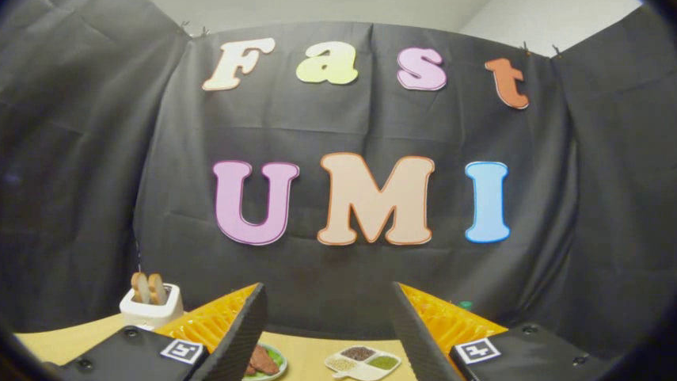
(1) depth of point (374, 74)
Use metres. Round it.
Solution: ~0.82 m
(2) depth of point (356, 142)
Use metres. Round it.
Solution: ~0.79 m
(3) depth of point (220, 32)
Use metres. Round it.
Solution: ~0.93 m
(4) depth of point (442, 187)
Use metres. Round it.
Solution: ~0.74 m
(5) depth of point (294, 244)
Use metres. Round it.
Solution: ~0.75 m
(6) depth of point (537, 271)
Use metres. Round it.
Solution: ~0.64 m
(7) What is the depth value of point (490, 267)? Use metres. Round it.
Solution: ~0.68 m
